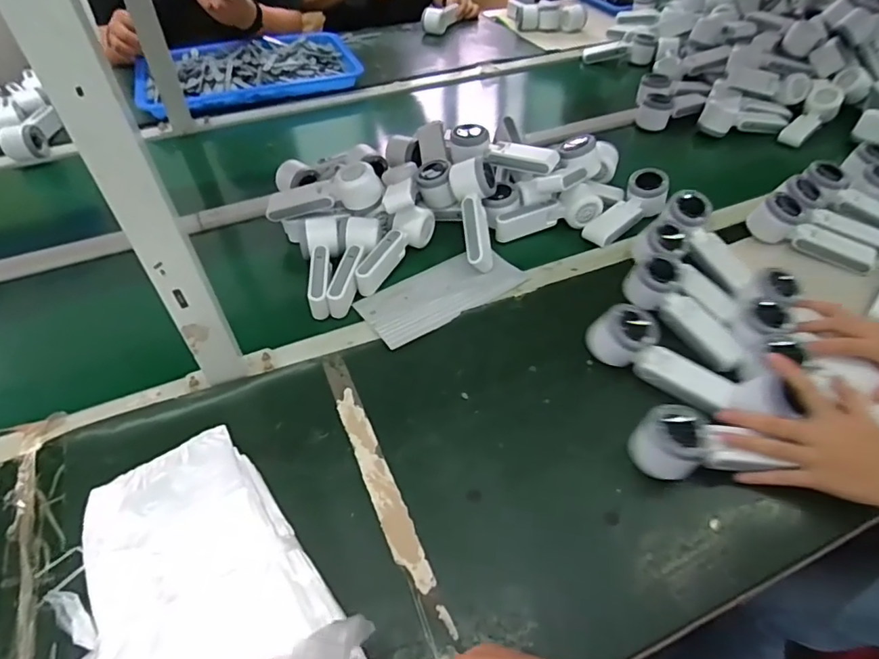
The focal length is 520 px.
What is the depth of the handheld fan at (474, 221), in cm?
73.8
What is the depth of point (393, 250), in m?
0.704
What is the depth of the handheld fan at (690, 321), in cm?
63.4
